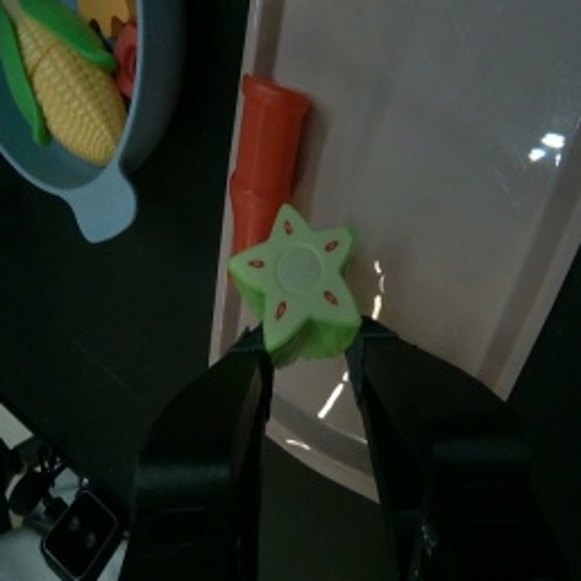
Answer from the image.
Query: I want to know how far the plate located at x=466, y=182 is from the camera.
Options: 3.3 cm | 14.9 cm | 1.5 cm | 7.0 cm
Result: 14.9 cm
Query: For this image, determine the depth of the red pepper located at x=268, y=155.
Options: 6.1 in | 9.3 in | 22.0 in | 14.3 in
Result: 6.1 in
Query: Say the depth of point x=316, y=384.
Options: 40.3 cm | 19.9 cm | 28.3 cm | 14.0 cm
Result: 19.9 cm
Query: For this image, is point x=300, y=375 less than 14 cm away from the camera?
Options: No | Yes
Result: No
